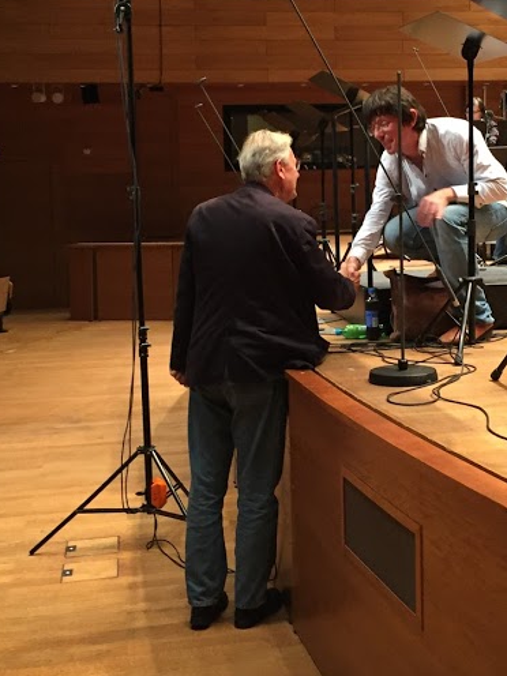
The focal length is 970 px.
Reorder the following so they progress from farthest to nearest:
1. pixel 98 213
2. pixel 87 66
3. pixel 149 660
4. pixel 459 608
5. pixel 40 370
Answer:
pixel 98 213 > pixel 87 66 > pixel 40 370 > pixel 149 660 > pixel 459 608

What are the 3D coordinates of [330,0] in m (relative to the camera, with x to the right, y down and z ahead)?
(0.85, -3.75, 10.52)

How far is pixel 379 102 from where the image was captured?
131 inches

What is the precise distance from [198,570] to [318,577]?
18.2 inches

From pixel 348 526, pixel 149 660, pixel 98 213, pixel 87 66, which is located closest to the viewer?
pixel 348 526

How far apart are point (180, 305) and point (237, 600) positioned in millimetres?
906

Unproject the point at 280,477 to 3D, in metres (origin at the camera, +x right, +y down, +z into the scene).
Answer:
(0.09, 0.44, 3.08)

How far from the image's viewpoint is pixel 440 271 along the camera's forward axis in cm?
338

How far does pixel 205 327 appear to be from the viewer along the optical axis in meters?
2.87

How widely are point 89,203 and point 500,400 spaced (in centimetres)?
1032

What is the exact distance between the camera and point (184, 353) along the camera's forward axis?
3029mm

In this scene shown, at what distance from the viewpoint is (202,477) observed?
9.72ft

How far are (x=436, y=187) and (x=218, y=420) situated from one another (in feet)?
4.38

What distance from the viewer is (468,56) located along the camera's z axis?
3062mm

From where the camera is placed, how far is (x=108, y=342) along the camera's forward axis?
8772 millimetres

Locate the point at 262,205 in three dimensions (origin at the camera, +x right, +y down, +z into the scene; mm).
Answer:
(26, -391, 2841)

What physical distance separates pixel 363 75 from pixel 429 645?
372 inches

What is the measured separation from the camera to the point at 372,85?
10990 millimetres

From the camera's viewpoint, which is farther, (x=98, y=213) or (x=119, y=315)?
(x=98, y=213)

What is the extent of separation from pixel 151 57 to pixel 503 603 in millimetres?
9710

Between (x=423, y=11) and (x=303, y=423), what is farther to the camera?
(x=423, y=11)

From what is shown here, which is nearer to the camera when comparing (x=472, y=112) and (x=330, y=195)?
(x=472, y=112)

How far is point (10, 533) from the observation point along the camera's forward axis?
3.80 m
